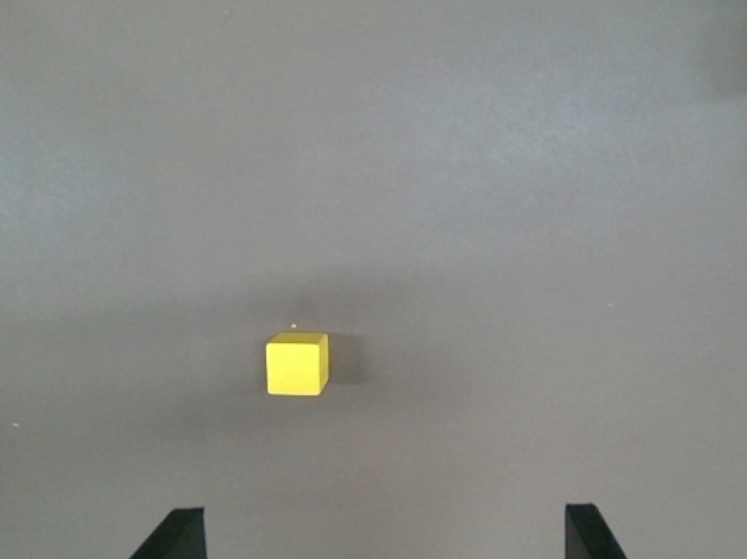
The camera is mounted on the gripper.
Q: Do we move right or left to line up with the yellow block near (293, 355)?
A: Going by the photo, left.
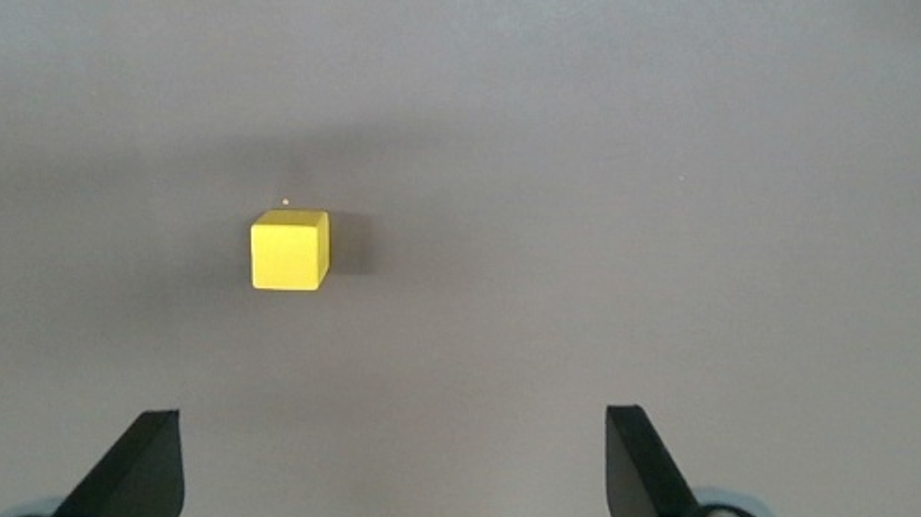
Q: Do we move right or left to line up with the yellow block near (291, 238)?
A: Going by the photo, left.
